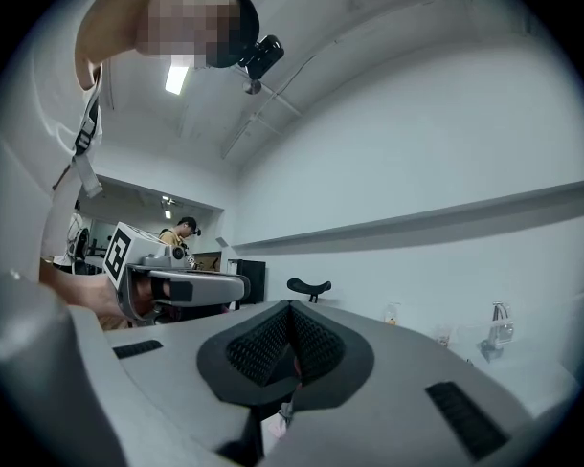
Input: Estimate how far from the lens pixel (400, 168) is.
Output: 69 centimeters.
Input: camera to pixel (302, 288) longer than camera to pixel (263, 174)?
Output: Nope.
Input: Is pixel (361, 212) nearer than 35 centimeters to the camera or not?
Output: Nope.
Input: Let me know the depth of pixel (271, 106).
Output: 144 centimeters.
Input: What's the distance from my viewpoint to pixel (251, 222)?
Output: 191 centimeters.
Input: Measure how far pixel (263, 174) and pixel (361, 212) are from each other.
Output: 152 centimeters.
